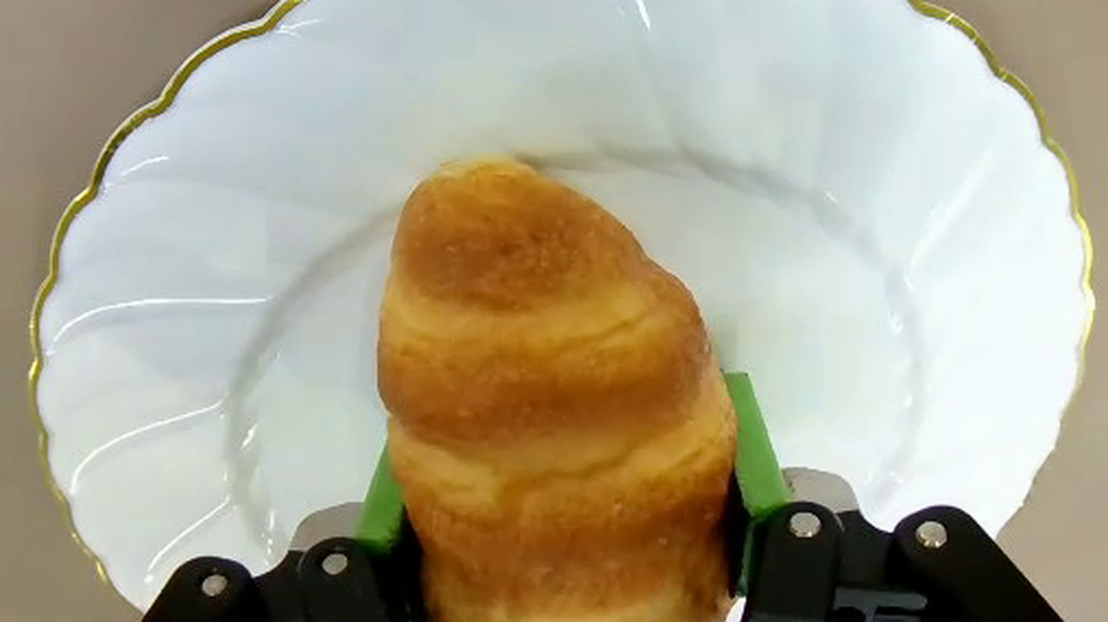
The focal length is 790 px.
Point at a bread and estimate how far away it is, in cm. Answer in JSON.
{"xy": [557, 396], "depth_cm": 10.0}
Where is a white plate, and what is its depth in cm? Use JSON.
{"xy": [799, 129], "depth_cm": 11.6}
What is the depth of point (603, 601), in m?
0.104
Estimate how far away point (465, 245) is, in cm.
10.1
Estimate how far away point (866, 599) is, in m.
0.090
